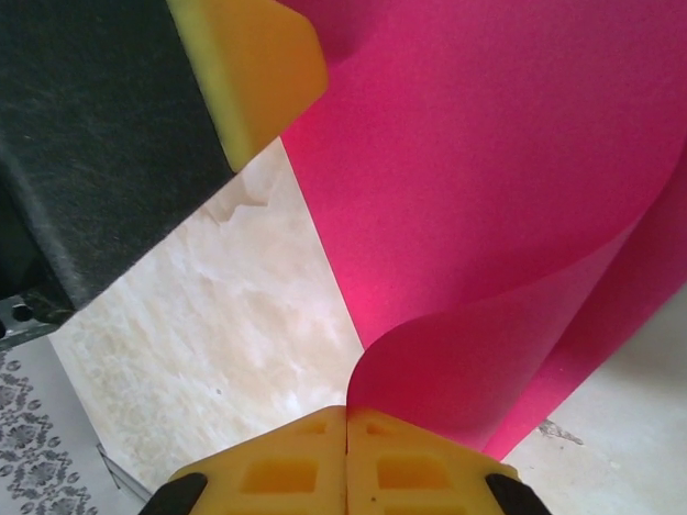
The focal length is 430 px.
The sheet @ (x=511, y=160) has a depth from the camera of 8.7 centimeters.
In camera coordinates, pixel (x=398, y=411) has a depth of 10.2 centimeters.
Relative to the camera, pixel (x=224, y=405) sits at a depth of 23.3 centimeters.
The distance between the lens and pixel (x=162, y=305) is 23.9 centimeters.
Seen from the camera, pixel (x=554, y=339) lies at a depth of 9.3 centimeters.
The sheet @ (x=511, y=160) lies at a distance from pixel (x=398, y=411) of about 6.2 centimeters.
